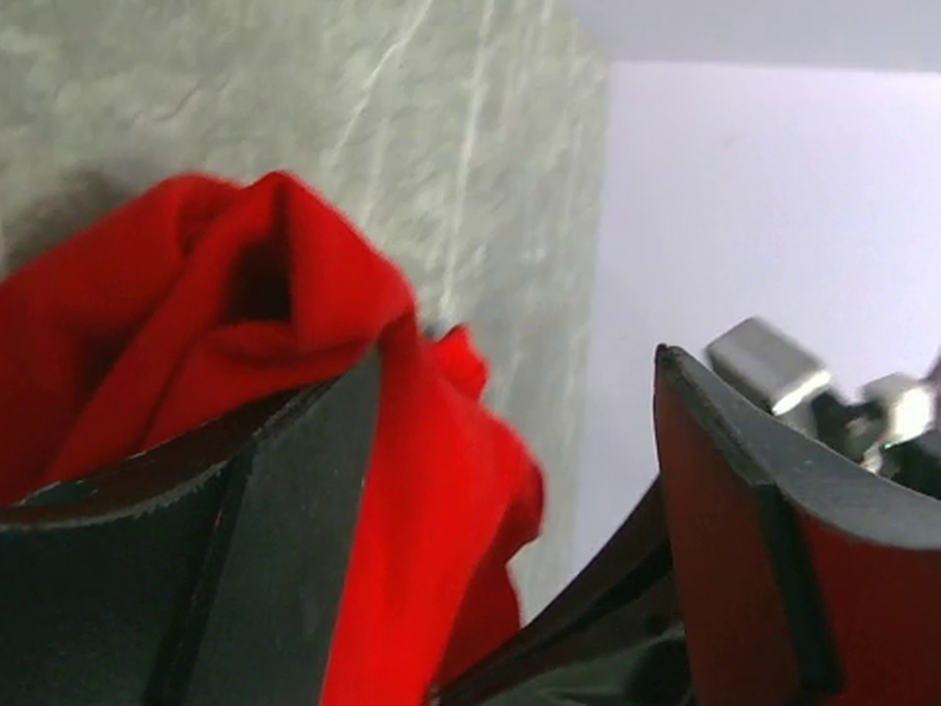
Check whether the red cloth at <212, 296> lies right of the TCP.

Nope.

